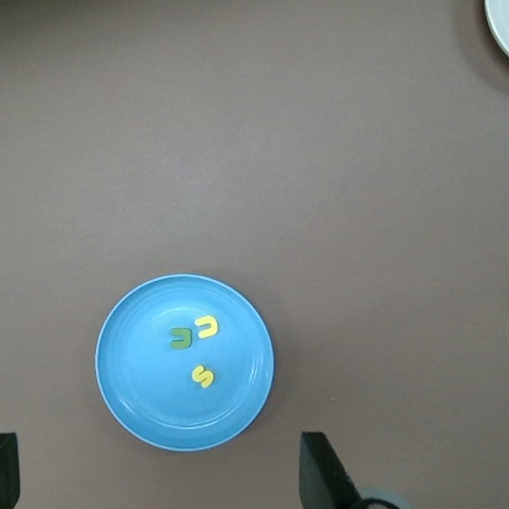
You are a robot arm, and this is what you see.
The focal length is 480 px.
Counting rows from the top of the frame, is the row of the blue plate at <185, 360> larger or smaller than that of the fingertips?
Smaller.

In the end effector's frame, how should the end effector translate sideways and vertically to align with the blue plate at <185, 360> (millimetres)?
3 mm to the right, then 84 mm down.

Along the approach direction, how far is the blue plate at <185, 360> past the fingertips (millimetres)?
Roughly 376 mm.

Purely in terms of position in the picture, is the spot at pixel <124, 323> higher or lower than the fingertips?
Higher.

